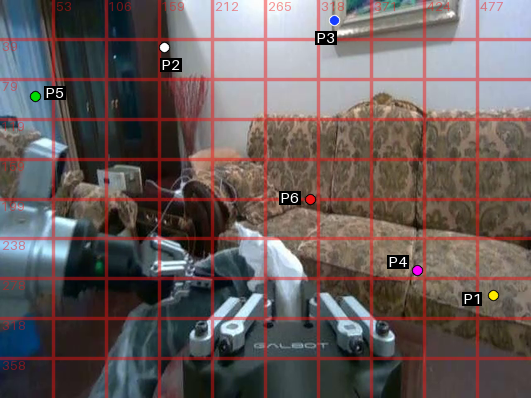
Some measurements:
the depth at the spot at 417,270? Approx. 4.0 feet.
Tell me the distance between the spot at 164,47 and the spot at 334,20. Approx. 5.9 feet.
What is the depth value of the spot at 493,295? Approx. 3.4 feet.
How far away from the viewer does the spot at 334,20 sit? Approx. 6.6 feet.
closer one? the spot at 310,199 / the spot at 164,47 The spot at 310,199.
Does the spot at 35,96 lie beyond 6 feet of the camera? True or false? True.
